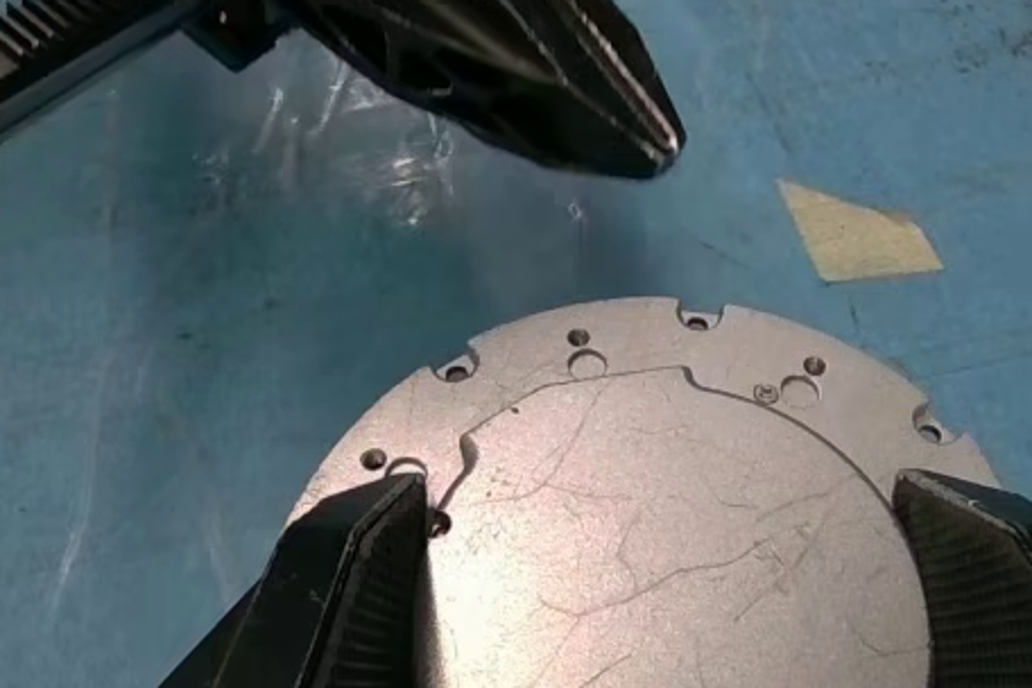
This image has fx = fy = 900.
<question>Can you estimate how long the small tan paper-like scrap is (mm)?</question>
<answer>29 millimeters.</answer>
